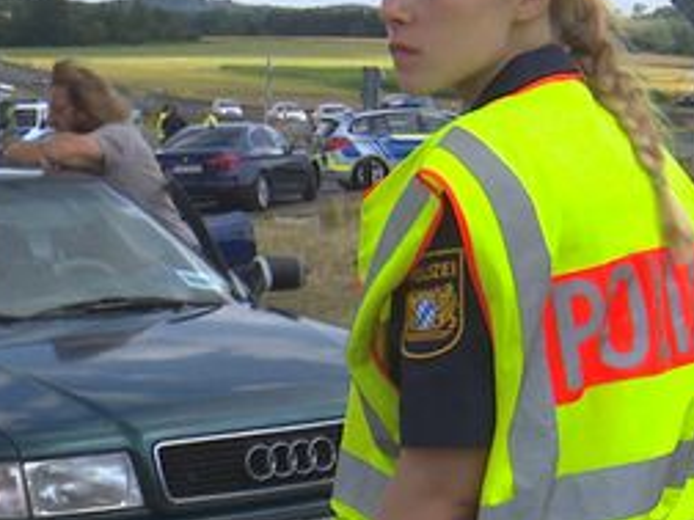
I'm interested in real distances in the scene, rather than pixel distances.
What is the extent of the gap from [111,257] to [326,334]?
2.83 ft

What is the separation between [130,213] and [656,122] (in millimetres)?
4659

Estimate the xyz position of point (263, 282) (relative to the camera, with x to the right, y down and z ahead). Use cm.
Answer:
(-33, 9, 709)

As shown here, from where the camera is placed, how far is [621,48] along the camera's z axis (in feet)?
7.33

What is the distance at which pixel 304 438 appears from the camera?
5.16 m

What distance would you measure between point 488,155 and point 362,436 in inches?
14.5

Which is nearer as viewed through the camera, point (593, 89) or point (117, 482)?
point (593, 89)

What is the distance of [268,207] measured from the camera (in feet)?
105

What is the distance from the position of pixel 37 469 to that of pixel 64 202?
1.94 m

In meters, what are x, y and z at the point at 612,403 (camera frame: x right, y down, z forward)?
(0.31, 0.16, 2.06)

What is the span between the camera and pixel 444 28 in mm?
2116

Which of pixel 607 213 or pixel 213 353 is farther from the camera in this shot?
pixel 213 353

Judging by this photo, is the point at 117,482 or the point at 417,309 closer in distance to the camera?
the point at 417,309

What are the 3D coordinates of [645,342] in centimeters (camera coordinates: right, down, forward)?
(35, 10, 209)

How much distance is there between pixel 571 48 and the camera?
221cm

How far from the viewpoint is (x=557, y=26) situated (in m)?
2.19

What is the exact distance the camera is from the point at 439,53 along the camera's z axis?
2.13 metres

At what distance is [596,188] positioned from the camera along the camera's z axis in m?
2.06

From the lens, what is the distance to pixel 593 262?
6.69ft

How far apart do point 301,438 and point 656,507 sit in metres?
3.07

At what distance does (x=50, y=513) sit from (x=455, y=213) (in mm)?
3058
